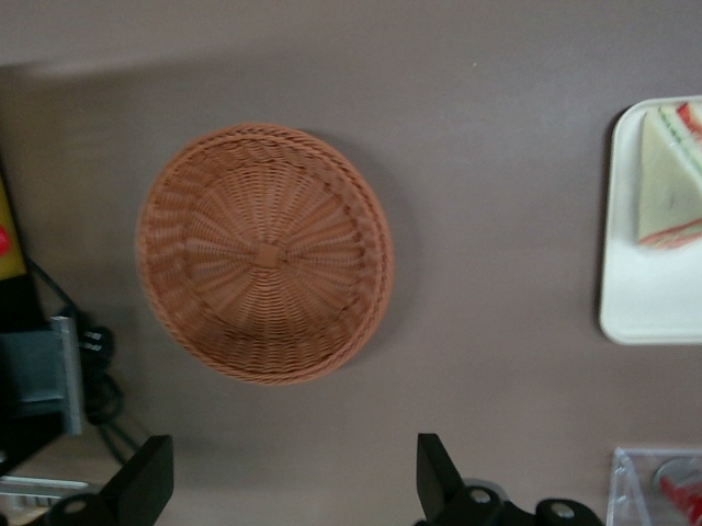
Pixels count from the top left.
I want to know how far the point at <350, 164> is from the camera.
about 0.442 metres
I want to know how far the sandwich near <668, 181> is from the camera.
about 0.452 metres
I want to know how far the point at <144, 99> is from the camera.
about 0.499 metres
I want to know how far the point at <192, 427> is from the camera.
about 0.580 metres
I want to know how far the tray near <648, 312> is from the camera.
about 0.483 metres
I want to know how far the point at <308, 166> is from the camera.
about 0.466 metres
